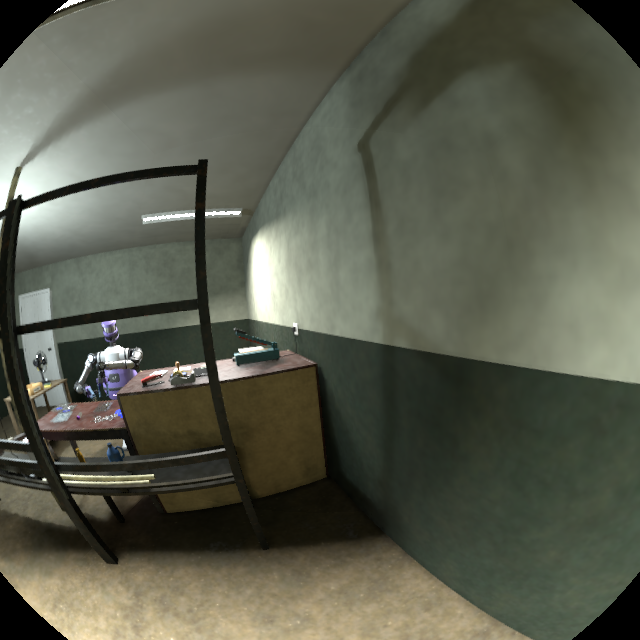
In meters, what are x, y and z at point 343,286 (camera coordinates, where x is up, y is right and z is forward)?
(0.158, 0.111, 1.150)

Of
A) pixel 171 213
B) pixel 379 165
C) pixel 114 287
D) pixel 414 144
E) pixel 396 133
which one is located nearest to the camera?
pixel 414 144

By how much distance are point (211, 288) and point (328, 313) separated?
10.054 feet

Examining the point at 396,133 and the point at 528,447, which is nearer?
the point at 528,447

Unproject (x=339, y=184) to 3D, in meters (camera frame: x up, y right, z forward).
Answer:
(0.651, 0.094, 1.054)

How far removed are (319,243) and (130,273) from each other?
11.743 feet

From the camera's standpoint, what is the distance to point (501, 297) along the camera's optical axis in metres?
0.478

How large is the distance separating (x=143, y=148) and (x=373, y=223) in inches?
65.85

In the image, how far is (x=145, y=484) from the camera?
0.714 meters

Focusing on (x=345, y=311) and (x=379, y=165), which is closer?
(x=379, y=165)

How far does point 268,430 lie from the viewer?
1.374 m

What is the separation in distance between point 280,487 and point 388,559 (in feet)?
2.910

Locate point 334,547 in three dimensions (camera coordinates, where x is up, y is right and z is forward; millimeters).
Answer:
(-1217, 78, 911)

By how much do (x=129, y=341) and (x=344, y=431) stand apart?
3.739 meters

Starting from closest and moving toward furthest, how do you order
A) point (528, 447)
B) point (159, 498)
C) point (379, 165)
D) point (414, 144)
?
point (528, 447)
point (414, 144)
point (379, 165)
point (159, 498)

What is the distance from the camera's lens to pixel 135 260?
3138mm

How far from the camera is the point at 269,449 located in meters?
1.378

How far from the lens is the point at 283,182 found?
5.784ft

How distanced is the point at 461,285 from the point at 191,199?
102.37 inches

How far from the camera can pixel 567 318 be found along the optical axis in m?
0.325

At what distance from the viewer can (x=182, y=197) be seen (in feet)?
6.640

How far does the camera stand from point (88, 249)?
98.03 inches

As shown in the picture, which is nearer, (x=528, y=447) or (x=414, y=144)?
(x=528, y=447)
